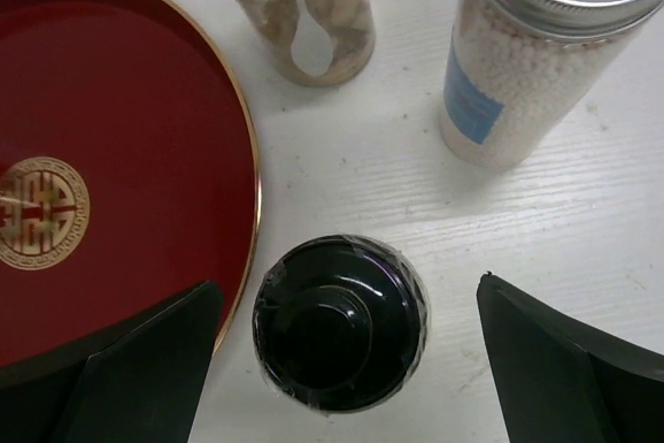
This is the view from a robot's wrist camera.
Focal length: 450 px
The estimated depth of the gold emblem at pixel column 40, row 197 from the camera is 28 cm.
Distance from the fingertips to the black cap at pixel column 341, row 307: 3 cm.
To line the gripper up with the gold emblem at pixel column 40, row 197, it needs to move 19 cm left.
